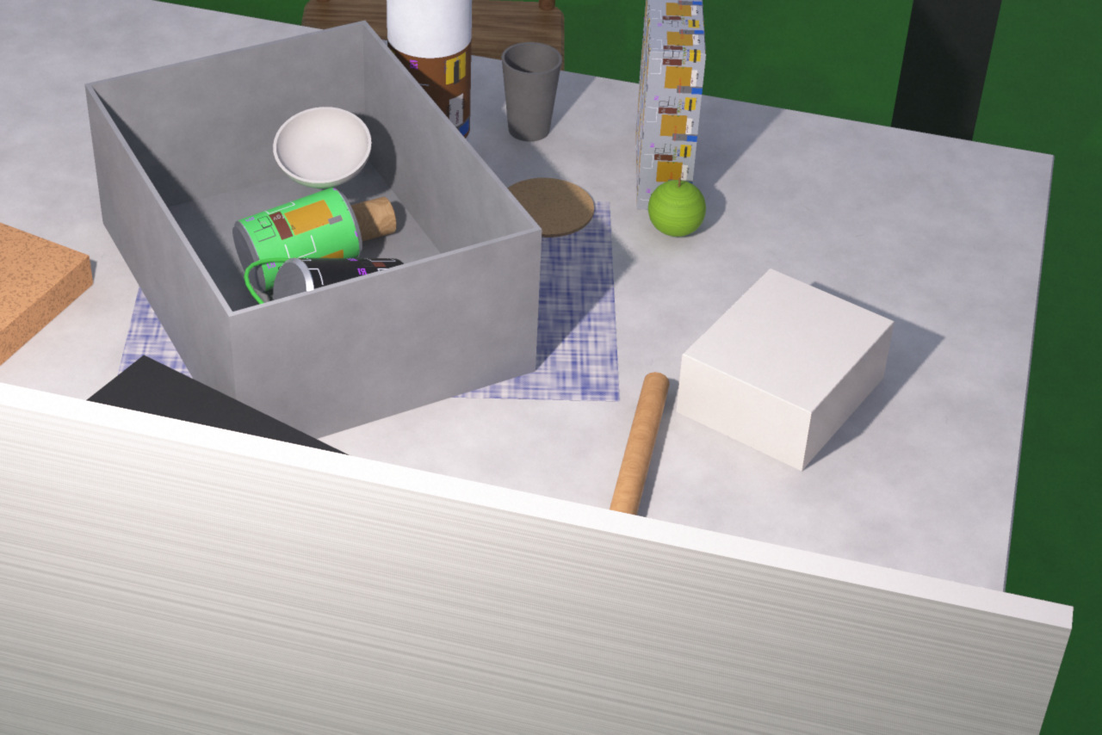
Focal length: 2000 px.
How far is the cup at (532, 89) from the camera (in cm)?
220.4
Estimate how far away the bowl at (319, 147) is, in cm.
200.0
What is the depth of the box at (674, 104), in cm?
206.5
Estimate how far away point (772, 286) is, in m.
1.92
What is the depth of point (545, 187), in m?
2.15
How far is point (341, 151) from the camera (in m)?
2.02
